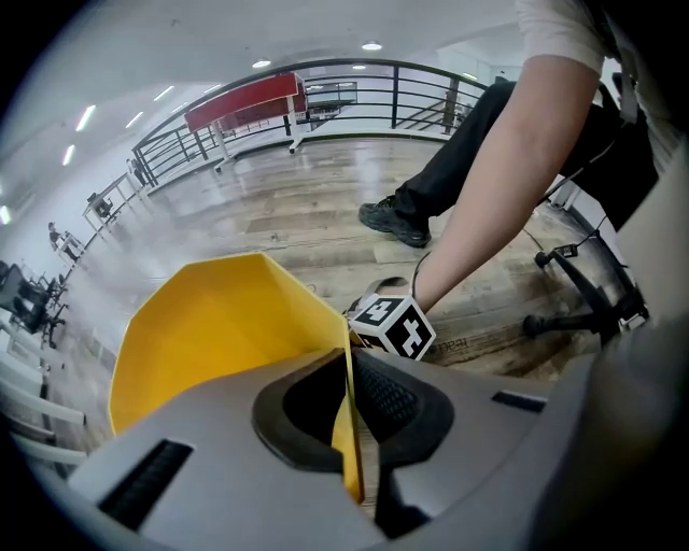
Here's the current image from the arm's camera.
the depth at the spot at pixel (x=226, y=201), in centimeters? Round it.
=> Its depth is about 85 centimeters.
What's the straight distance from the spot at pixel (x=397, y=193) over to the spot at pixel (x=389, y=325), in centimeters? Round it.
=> Around 45 centimeters, point to point.
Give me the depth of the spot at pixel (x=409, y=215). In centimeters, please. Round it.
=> I'd estimate 47 centimeters.
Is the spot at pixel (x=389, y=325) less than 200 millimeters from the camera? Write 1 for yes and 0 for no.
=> 1
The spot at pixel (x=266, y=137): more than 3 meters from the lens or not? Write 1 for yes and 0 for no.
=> 0
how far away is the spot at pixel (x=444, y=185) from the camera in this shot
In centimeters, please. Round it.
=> About 36 centimeters.
